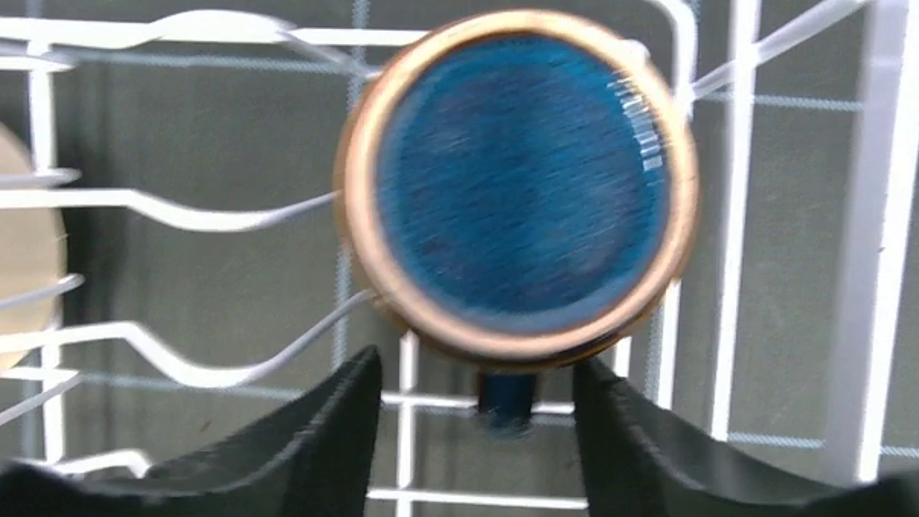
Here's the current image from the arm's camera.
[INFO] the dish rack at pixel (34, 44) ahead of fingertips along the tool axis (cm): 10.6
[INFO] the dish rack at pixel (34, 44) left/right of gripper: left
